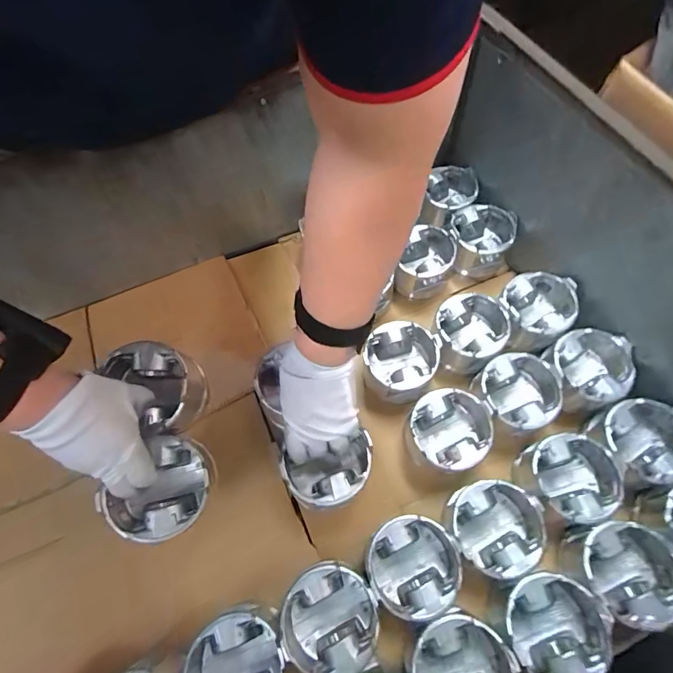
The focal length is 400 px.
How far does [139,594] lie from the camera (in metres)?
0.548

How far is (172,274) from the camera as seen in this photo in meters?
0.702

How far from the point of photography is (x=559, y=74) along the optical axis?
48.2 cm

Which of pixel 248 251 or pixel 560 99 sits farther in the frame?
pixel 248 251

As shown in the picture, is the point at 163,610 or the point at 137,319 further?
the point at 137,319

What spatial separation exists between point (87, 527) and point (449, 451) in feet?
1.645

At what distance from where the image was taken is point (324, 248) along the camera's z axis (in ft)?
0.982

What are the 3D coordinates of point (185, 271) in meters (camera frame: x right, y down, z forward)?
(-0.267, -0.115, 0.710)

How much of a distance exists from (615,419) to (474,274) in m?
0.307

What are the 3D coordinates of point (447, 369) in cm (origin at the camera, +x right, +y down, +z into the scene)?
(16.8, 4.9, 60.6)

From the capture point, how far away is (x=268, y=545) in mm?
591

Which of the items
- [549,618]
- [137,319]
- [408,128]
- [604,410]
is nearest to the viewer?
[408,128]

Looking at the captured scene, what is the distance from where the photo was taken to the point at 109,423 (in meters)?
0.364

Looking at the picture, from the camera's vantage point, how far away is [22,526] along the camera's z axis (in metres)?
0.525

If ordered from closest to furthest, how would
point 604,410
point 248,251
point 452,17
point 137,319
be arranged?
point 452,17
point 604,410
point 137,319
point 248,251

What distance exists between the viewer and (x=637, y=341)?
516 millimetres

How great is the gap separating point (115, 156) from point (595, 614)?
2.465 ft

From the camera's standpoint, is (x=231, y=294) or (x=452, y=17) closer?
(x=452, y=17)

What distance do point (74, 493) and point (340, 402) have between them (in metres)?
0.427

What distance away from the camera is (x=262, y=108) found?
530 millimetres

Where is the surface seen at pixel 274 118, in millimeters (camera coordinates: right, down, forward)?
(-83, -293, 539)

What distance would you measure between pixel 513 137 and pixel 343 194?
1.550ft

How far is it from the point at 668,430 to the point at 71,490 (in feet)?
2.647
